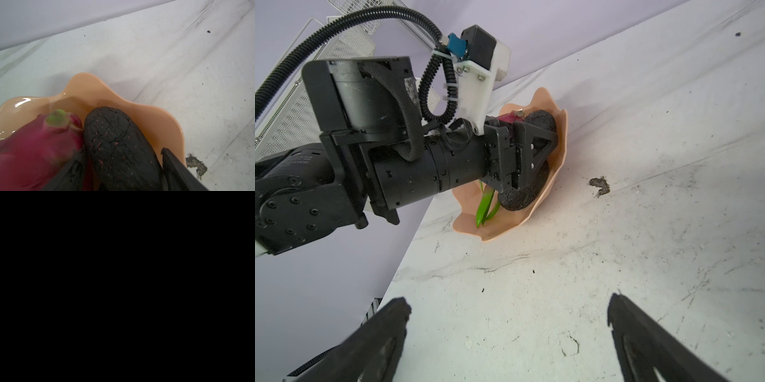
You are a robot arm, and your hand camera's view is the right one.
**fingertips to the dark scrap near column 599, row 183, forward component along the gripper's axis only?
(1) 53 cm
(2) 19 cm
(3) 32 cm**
2

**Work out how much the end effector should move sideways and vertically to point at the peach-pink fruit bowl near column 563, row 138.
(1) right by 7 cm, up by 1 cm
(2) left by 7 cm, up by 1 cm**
1

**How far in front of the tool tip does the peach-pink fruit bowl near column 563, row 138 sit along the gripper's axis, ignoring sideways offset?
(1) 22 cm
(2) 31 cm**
1

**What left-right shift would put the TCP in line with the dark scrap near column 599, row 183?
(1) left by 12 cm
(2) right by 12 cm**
2

